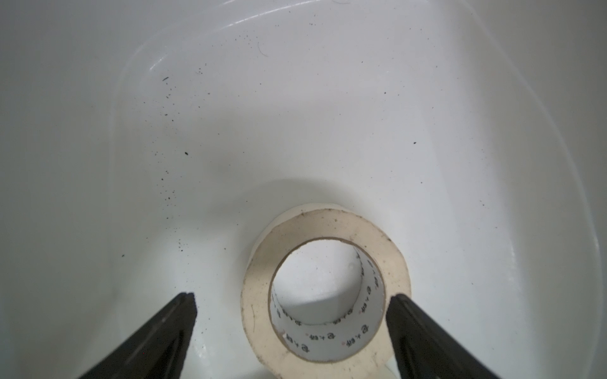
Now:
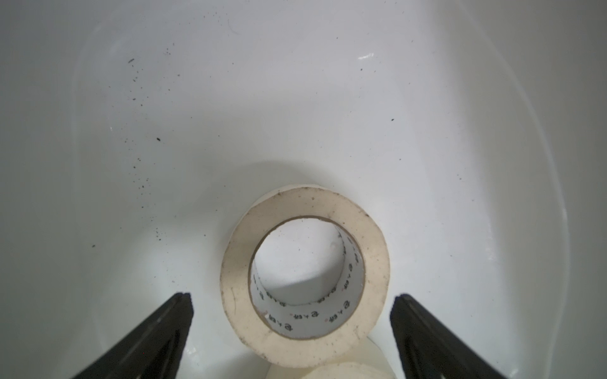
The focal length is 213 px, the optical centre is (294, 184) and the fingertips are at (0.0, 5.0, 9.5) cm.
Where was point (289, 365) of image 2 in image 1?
out of view
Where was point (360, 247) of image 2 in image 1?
[381, 271]
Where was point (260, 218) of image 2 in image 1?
[283, 237]
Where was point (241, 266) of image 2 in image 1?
[261, 284]
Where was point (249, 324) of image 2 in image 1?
[267, 343]
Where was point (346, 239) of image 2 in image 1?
[366, 261]
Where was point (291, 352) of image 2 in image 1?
[308, 374]
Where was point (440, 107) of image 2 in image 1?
[463, 130]
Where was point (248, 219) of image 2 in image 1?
[271, 237]
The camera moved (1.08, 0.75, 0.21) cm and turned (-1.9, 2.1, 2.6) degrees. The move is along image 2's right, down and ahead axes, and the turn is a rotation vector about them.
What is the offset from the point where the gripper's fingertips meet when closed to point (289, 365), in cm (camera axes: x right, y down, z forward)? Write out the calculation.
In image 1: out of view, so can't triangulate
Depth by eye ≈ 14.3 cm
Right of the camera ≈ -0.4 cm
Down from the camera ≈ 11.4 cm
From the fingertips = (right, down, depth) - fingertips = (-0.4, 11.4, 14.3) - (0.0, 5.0, 9.5) = (-0.4, 6.4, 4.8) cm
Between the fingers? no
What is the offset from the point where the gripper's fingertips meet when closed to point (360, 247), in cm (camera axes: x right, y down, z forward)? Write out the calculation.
In image 1: (381, 271)
Lens distortion: small, but non-square pixels can throw off triangulation
Depth by eye ≈ 14.5 cm
Right of the camera ≈ 4.5 cm
Down from the camera ≈ 4.0 cm
From the fingertips = (right, down, depth) - fingertips = (4.5, 4.0, 14.5) - (0.0, 5.0, 9.5) = (4.5, -1.0, 5.0) cm
Between the fingers? no
